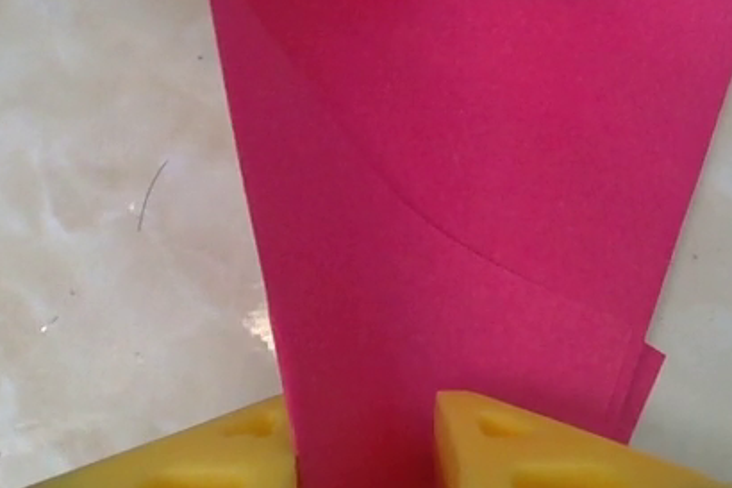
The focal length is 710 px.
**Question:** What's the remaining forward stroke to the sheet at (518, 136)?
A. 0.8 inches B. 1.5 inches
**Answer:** B. 1.5 inches

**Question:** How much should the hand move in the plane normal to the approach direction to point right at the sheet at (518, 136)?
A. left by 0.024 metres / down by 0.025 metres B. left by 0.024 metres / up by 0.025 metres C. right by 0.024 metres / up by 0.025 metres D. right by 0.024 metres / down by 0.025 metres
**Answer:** C. right by 0.024 metres / up by 0.025 metres

